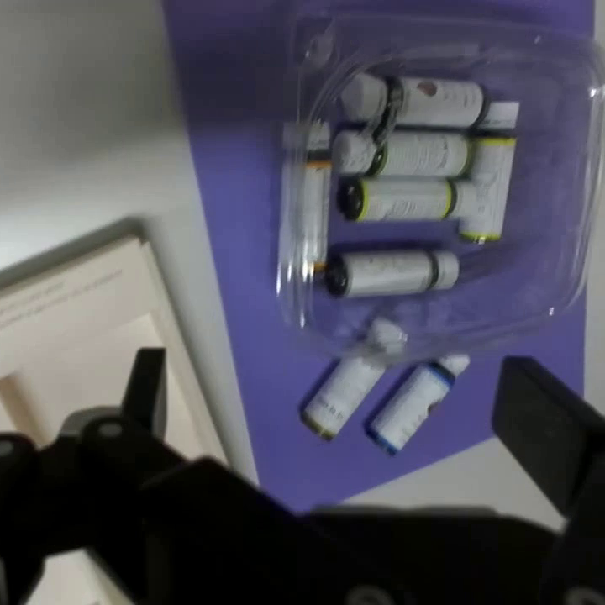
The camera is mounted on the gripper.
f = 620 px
The actual distance between the label at pixel (441, 103) and the container at pixel (539, 68) is close to 93 mm.
The physical width of the label at pixel (441, 103) comes out to 24 mm.
